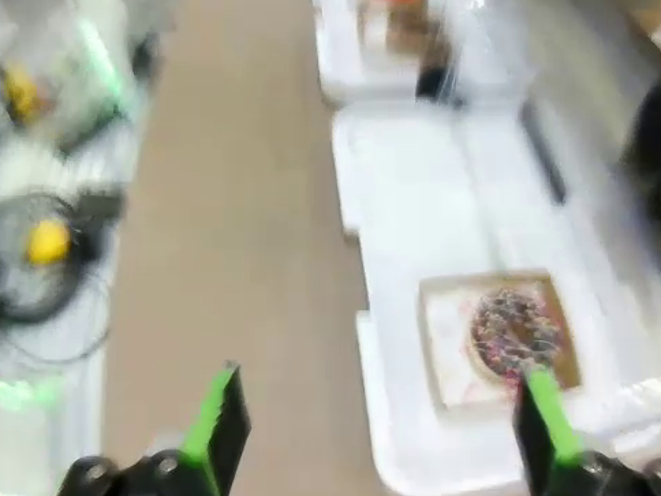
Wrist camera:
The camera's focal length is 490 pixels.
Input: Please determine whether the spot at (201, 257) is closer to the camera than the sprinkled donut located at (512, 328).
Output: No.
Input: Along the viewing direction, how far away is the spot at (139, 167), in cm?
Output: 58.8
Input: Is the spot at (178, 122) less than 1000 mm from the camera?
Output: Yes.
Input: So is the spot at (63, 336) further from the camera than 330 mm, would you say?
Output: Yes.
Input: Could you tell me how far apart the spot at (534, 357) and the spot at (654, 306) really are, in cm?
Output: 19.2
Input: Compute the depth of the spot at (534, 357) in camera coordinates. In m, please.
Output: 0.428
